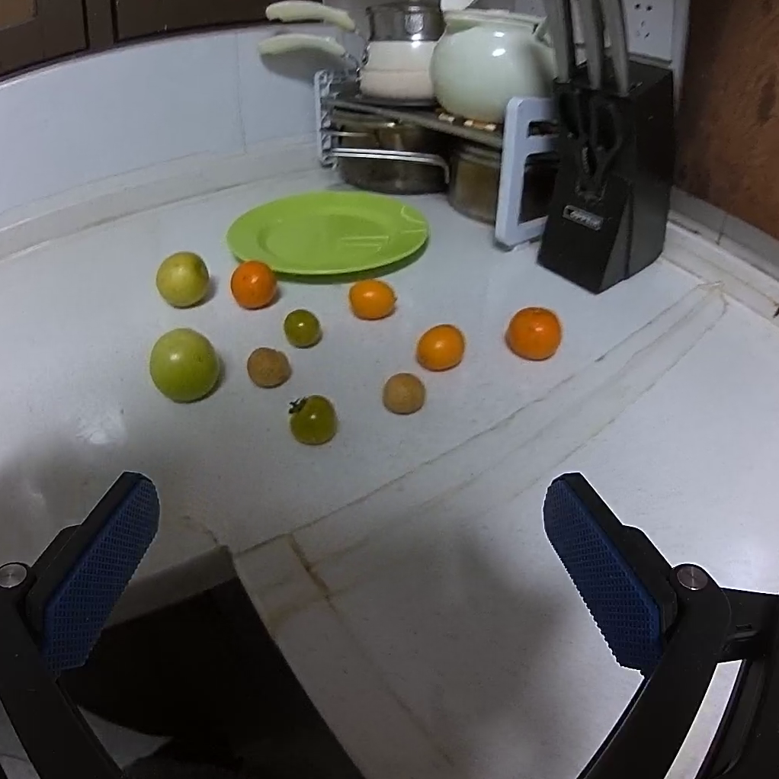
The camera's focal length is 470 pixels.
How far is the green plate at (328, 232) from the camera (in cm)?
51.1
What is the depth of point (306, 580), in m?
0.210
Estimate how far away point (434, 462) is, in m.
0.270
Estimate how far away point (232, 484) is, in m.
0.259
